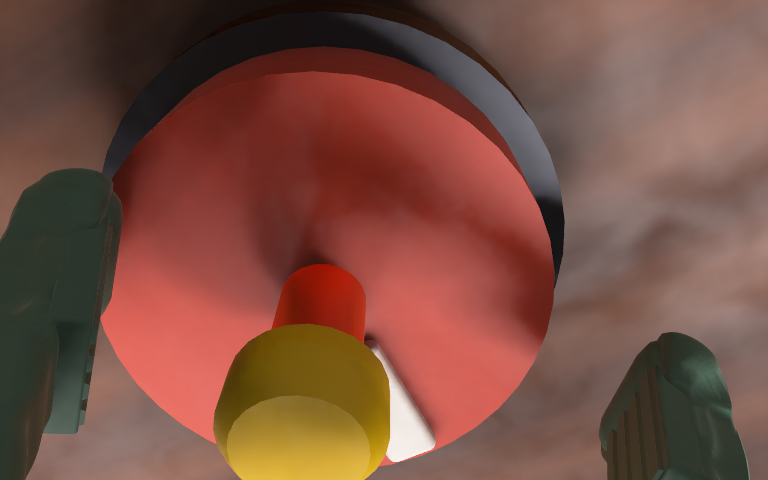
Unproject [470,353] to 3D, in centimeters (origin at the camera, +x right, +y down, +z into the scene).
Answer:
(1.9, 2.5, 14.8)

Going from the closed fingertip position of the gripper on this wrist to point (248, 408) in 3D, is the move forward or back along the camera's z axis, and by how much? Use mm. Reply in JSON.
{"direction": "back", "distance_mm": 35}

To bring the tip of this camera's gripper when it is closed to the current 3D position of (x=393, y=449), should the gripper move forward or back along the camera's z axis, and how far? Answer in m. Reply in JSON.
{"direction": "forward", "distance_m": 0.019}

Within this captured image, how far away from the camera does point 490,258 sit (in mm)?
138

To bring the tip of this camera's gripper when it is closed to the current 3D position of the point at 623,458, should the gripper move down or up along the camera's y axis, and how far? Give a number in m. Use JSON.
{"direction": "down", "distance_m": 0.024}

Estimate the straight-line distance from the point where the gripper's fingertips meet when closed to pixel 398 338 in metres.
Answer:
0.01

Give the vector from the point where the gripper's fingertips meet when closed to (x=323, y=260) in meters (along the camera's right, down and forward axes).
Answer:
(-0.011, -0.011, 0.003)

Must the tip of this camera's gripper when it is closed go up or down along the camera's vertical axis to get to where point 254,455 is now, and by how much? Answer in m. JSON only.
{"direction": "down", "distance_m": 0.018}

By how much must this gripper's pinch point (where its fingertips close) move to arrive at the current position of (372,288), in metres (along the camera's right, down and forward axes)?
(-0.001, -0.005, 0.006)

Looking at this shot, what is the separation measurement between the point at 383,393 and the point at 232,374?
2.4 cm

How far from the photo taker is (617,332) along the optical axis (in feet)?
0.64

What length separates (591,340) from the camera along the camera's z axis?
0.639 ft

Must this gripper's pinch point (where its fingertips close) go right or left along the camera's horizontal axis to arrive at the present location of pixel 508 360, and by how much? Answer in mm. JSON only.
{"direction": "right", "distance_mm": 28}

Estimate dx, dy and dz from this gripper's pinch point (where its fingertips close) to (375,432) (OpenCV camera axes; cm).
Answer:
(0.0, 1.5, -3.1)

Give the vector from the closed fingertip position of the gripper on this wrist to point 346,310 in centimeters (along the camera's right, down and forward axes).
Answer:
(-0.6, -0.2, -0.8)

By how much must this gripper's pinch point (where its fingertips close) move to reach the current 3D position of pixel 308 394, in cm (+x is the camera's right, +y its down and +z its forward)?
(-1.0, 0.8, -3.5)

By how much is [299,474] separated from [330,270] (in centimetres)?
4.3

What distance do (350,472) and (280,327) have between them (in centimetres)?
2.5

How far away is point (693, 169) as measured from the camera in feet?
0.56

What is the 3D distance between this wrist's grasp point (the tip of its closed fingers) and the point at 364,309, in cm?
0.4
